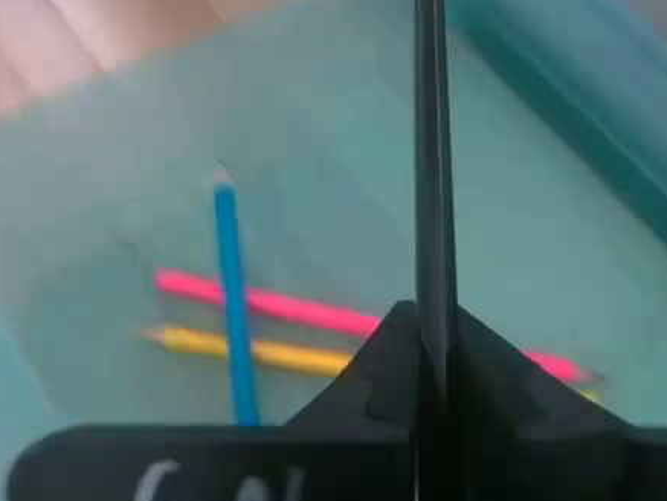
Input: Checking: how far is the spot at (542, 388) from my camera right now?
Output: 6.4 cm
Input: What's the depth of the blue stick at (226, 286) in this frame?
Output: 18.6 cm
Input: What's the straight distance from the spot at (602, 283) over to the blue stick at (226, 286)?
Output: 15.0 cm
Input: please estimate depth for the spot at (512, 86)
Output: 22.5 cm
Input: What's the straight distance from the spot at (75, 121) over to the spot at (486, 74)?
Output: 18.1 cm
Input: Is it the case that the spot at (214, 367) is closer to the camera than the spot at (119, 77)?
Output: yep
